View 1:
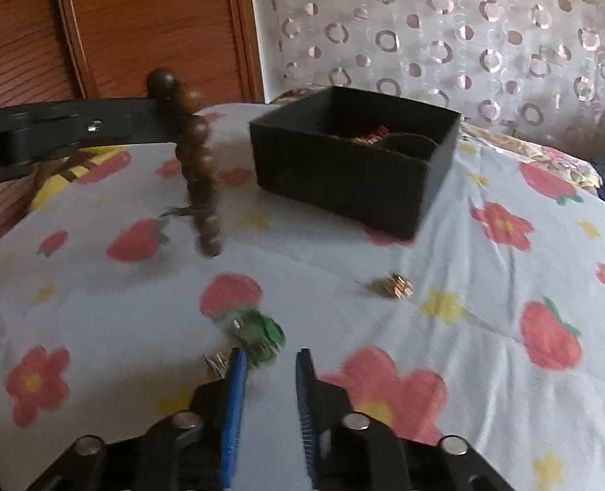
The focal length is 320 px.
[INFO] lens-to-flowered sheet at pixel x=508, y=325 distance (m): 0.147
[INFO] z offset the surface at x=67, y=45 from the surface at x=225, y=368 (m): 0.411
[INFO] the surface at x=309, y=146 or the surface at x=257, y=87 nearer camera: surface at x=309, y=146
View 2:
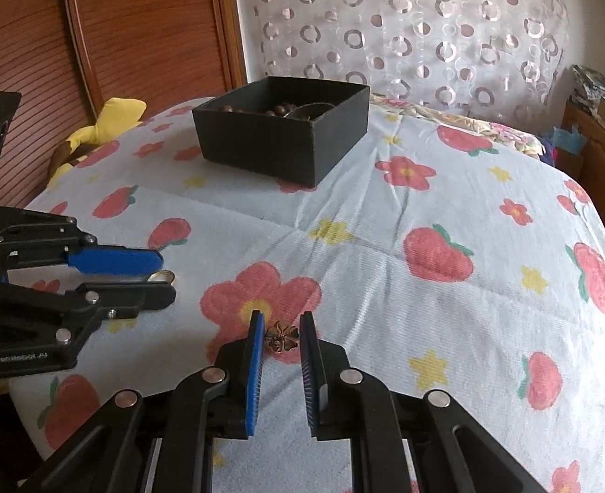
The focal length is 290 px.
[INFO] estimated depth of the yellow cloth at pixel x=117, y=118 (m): 0.554
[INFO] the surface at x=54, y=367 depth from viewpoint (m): 0.071
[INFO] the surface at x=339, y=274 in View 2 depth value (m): 0.162
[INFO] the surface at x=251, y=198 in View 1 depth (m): 0.244
